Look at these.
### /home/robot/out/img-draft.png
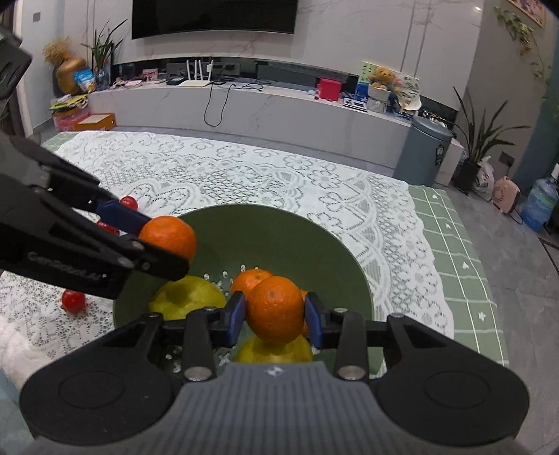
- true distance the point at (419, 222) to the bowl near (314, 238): 27 centimeters
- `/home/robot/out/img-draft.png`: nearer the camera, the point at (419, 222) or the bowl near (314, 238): the bowl near (314, 238)
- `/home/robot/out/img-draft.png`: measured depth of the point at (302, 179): 47 centimeters
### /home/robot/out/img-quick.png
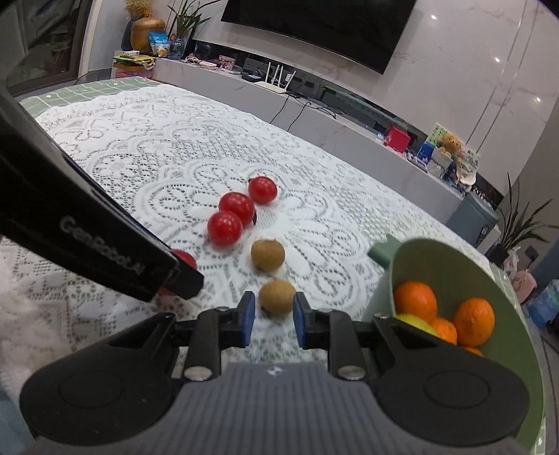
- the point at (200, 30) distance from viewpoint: 159 centimeters
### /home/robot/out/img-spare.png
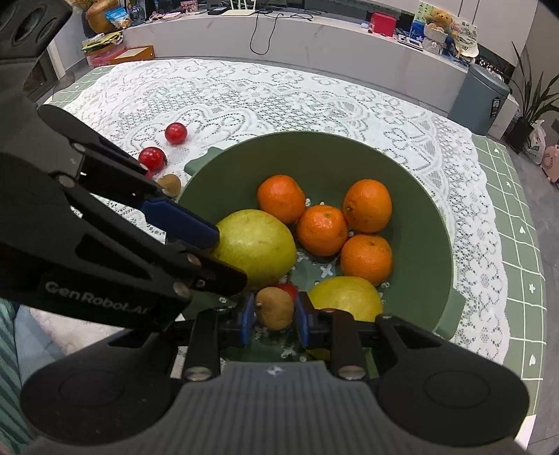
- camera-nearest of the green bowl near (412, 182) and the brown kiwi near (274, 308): the brown kiwi
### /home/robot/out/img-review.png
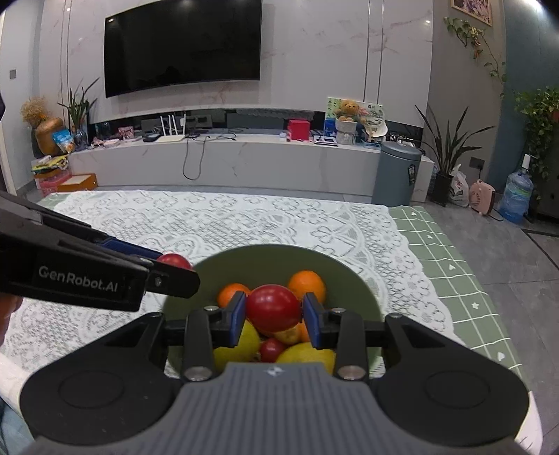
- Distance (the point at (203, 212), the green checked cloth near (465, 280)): 53 centimeters
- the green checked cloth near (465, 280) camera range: 36 centimeters
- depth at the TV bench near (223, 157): 159 centimeters
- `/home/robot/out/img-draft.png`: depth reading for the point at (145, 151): 51 centimeters
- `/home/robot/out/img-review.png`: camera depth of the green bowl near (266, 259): 30 centimeters
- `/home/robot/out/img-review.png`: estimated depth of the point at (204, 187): 168 centimeters
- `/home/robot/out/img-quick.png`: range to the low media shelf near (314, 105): 150 centimeters
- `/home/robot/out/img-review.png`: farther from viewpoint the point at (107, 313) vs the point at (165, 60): the point at (165, 60)
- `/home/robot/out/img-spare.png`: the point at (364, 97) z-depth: 41 centimeters
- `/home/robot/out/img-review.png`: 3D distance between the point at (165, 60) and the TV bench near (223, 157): 86 centimeters
